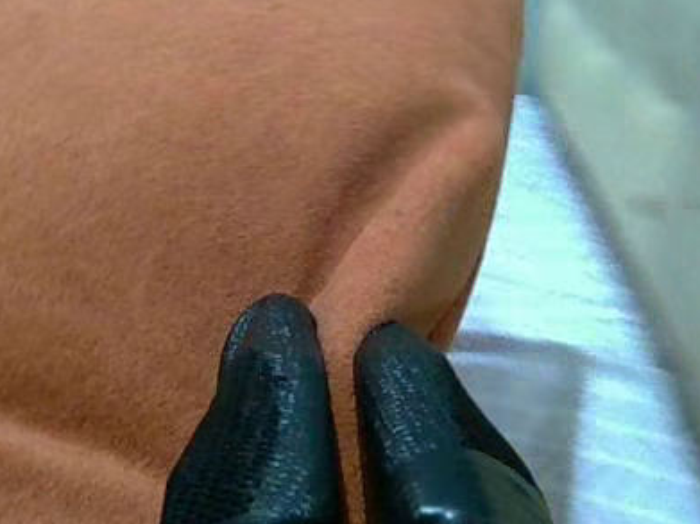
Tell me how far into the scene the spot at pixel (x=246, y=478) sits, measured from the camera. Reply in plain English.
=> The camera is separated from the spot at pixel (x=246, y=478) by 62 mm.
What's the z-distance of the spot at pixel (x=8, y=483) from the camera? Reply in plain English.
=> In camera coordinates, the spot at pixel (x=8, y=483) has a depth of 97 mm.
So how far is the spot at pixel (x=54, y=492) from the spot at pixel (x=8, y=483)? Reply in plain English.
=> The distance separating the spot at pixel (x=54, y=492) and the spot at pixel (x=8, y=483) is roughly 7 mm.
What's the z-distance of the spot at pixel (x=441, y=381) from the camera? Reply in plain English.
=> Along the camera's viewing axis, the spot at pixel (x=441, y=381) is 78 mm out.
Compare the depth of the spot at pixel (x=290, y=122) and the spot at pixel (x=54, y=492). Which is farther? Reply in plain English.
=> Of the spot at pixel (x=290, y=122) and the spot at pixel (x=54, y=492), the more remote from the camera is the spot at pixel (x=290, y=122).
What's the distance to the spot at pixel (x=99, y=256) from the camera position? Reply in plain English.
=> The spot at pixel (x=99, y=256) is at a depth of 112 mm.
